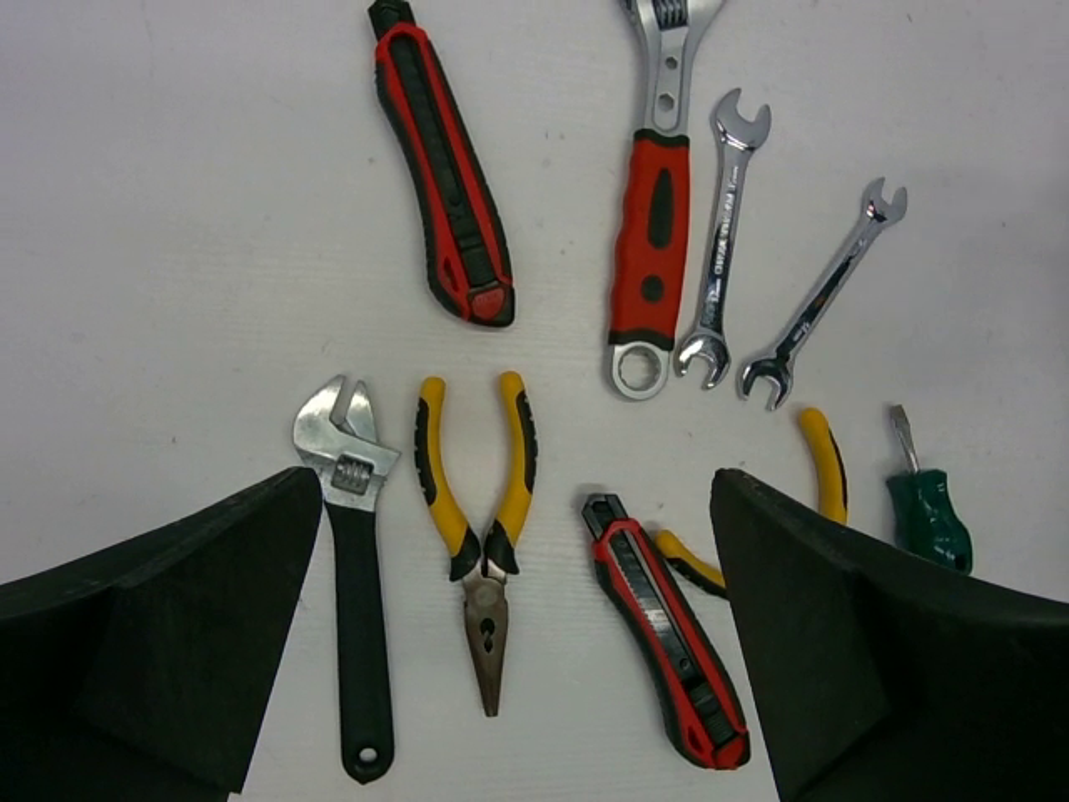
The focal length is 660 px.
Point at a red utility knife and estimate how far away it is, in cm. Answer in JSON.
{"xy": [470, 271], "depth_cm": 30.0}
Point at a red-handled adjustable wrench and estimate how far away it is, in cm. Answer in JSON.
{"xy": [652, 243], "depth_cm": 31.9}
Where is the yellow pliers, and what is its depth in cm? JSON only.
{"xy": [485, 563], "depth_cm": 31.1}
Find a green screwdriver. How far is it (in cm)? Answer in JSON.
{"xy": [929, 530], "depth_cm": 33.4}
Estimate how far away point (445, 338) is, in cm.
31.5
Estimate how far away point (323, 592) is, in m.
0.305
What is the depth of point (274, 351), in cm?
30.1
